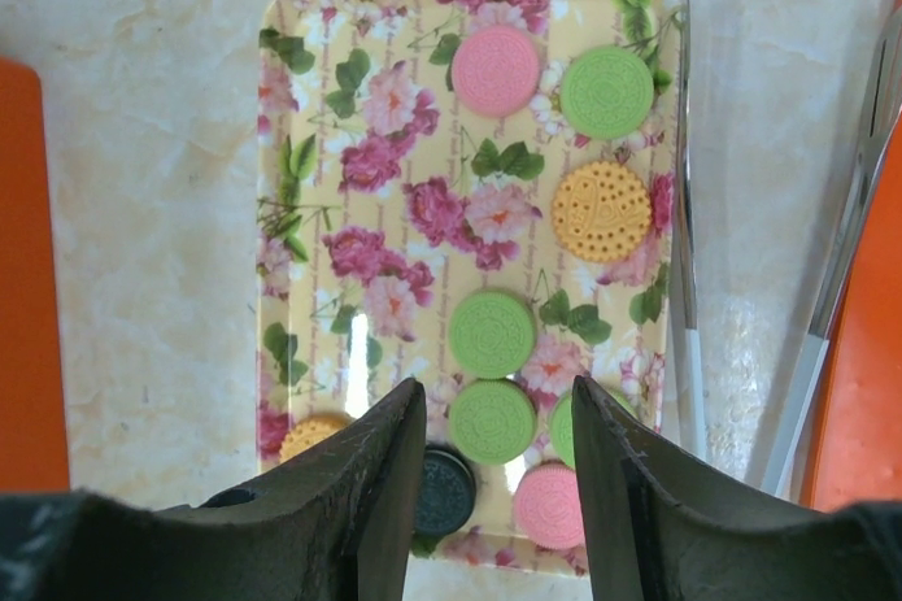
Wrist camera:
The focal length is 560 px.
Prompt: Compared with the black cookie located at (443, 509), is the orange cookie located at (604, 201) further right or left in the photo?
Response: right

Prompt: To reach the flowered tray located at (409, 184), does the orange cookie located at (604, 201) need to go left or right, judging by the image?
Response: left

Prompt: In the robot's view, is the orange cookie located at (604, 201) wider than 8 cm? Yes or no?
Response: no

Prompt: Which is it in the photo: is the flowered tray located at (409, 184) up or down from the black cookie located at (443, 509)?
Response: up

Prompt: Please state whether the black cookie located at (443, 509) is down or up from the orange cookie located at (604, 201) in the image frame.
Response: down

